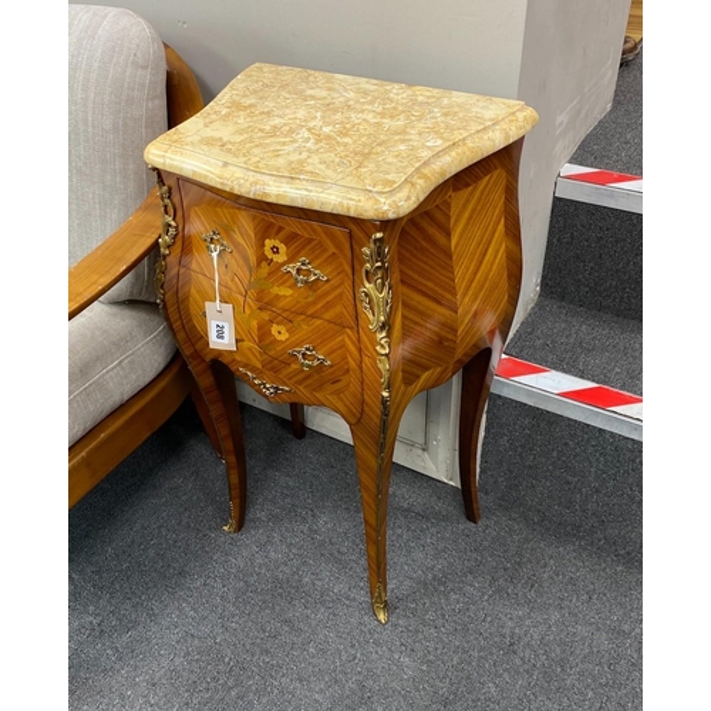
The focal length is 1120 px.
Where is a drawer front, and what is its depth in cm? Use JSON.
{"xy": [275, 344], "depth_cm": 155.3}
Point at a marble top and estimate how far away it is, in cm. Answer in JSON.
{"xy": [336, 140], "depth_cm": 148.7}
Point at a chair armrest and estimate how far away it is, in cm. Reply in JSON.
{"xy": [115, 255], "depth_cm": 167.5}
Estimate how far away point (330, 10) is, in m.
1.72
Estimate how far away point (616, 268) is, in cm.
203.0
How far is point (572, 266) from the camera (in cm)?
207.5
